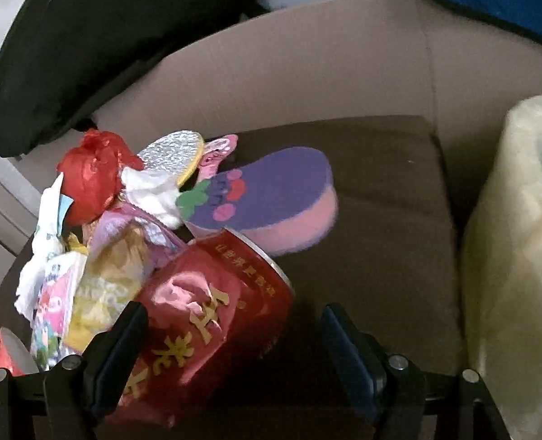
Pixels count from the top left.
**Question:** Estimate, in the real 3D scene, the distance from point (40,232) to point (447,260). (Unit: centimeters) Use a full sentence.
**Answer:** A straight line from point (40,232) to point (447,260) would be 30.7 cm long.

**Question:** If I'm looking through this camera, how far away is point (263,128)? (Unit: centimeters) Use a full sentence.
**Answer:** Along the camera's viewing axis, point (263,128) is 28.6 cm out.

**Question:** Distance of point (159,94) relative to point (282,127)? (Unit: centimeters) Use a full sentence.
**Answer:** As the crow flies, point (282,127) to point (159,94) is 14.9 cm.

